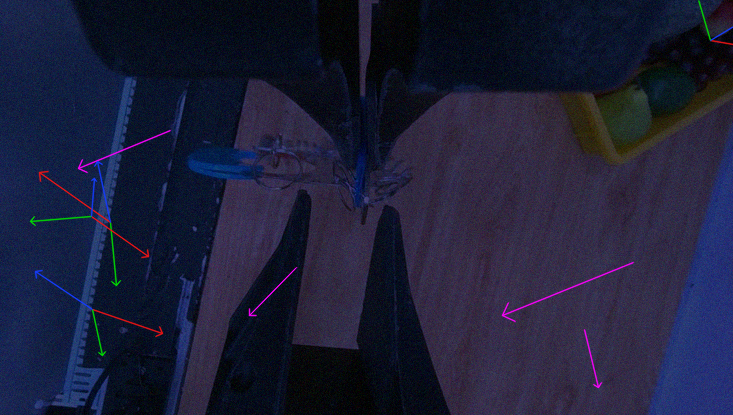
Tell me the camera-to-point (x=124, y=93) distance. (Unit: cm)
42.5 centimetres

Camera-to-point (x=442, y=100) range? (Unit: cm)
49.0 centimetres

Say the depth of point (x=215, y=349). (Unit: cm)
47.3 centimetres

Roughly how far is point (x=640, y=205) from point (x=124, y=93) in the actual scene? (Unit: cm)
71.4 centimetres

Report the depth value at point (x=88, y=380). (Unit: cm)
44.8 centimetres

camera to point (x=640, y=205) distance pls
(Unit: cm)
55.4 centimetres

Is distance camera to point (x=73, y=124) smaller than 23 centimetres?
nope

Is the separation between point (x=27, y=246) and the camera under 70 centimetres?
yep

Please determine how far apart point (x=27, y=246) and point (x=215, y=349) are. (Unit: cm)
24.6 centimetres

